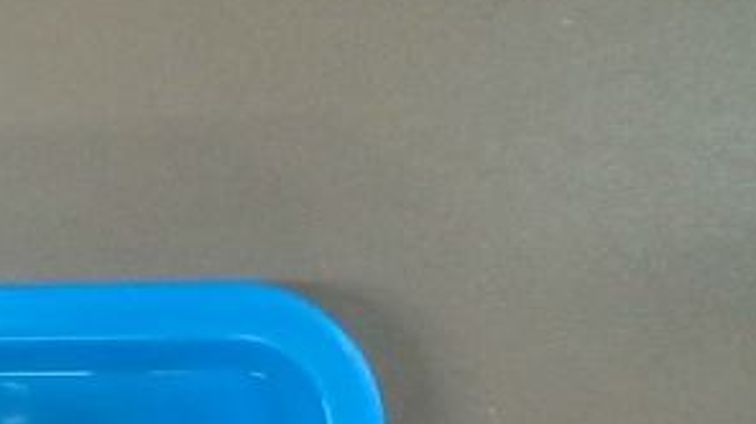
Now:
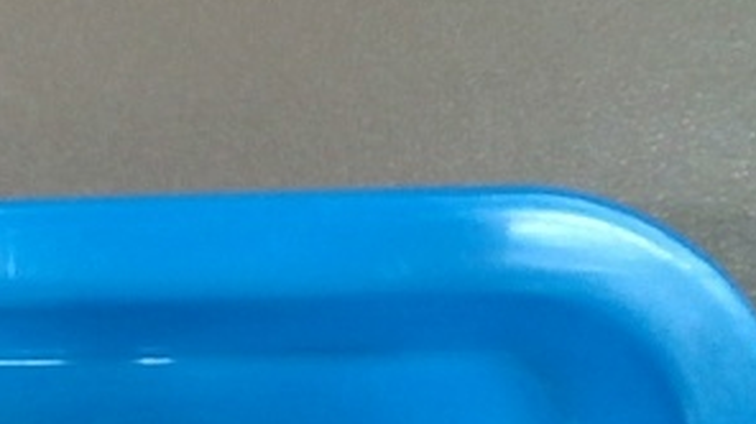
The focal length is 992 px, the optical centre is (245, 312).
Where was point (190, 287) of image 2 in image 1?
[63, 338]
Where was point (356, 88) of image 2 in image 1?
[170, 211]
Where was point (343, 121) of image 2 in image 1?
[163, 231]
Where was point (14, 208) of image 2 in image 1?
out of view
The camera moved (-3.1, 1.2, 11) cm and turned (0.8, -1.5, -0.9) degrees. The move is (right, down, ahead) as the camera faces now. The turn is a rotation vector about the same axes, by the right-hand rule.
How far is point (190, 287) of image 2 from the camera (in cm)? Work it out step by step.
Same point in image 1: (63, 338)
Lens distortion: small
Corrected for the turn = (63, 338) rotated by (-0.8, 1.5, 0.9) degrees = (89, 349)
Parallax in x = 89 - 190 = -101 px
Pixels from centre = 89 - 245 = -156 px
Depth = (focal length * move right - pixels from centre * move ahead) / parallax = (992 * (-3.1) - (-156) * 11) / (-101) = (-3075.2 - (-1716)) / (-101) = -1359.2 / (-101) = 13.5 cm
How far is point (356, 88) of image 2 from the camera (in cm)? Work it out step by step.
Same point in image 1: (170, 211)
Lens distortion: small
Corrected for the turn = (170, 211) rotated by (-0.8, 1.5, 0.9) degrees = (198, 224)
Parallax in x = 198 - 356 = -158 px
Pixels from centre = 198 - 245 = -47 px
Depth = (focal length * move right - pixels from centre * move ahead) / parallax = (992 * (-3.1) - (-47) * 11) / (-158) = (-3075.2 - (-517)) / (-158) = -2558.2 / (-158) = 16.2 cm
